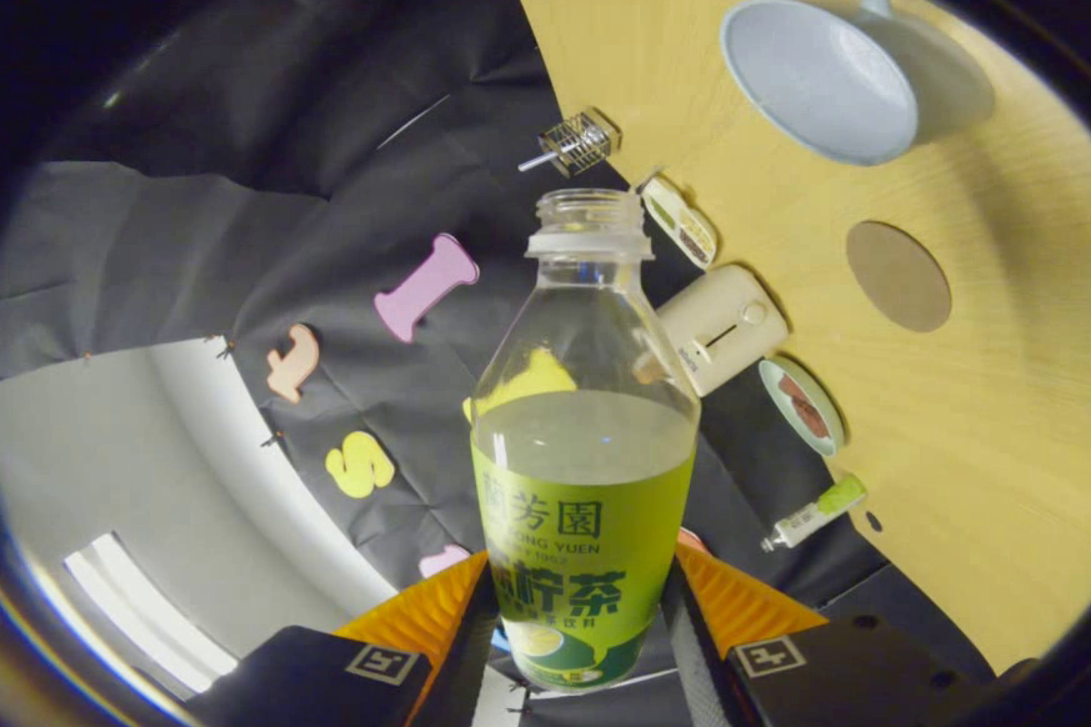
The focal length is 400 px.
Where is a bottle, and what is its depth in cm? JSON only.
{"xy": [584, 432], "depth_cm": 8.5}
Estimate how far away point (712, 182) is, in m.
0.454
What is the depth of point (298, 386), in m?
1.004
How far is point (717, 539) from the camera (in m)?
0.856
